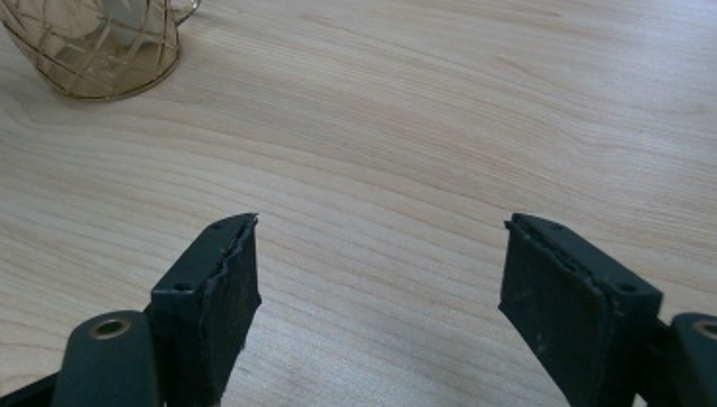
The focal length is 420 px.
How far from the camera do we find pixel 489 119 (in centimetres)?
19.7

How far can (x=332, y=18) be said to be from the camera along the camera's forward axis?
249 mm

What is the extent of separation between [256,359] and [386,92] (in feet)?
0.45

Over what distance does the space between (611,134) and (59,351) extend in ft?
0.76

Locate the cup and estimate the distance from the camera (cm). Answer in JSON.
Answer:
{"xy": [99, 35], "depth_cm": 18.7}

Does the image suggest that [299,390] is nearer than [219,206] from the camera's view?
Yes

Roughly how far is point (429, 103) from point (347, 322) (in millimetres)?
115

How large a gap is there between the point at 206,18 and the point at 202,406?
0.24 meters

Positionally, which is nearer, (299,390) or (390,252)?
(299,390)

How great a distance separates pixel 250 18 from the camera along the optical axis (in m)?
0.25

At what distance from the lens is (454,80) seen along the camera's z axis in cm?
21.5

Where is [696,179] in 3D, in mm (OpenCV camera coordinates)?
(139, -10, 177)

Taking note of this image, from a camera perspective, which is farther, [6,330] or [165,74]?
[165,74]

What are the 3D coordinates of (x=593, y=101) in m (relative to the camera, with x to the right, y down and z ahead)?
(0.113, -0.049, 0.206)

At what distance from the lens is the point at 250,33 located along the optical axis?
23.9cm

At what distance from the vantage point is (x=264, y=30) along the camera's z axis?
24.1 cm

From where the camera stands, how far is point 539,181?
175 millimetres

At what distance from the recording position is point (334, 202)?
0.17m
